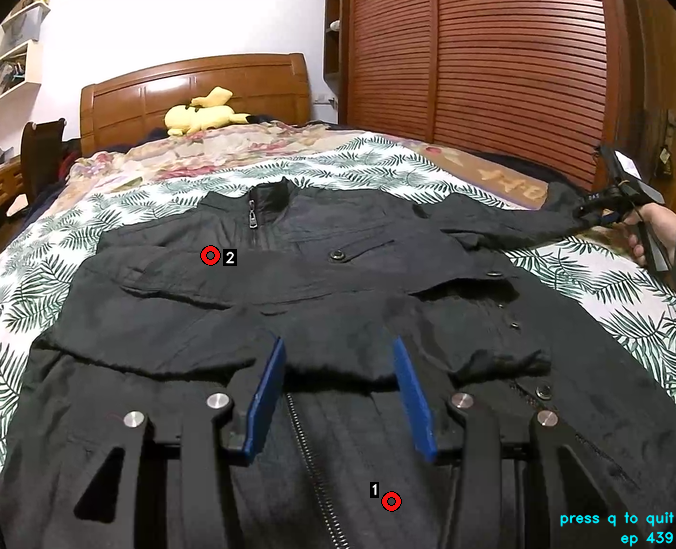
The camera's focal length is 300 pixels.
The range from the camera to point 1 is 11.1 centimetres.
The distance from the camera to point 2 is 30.1 centimetres.
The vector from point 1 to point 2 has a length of 28.3 centimetres.
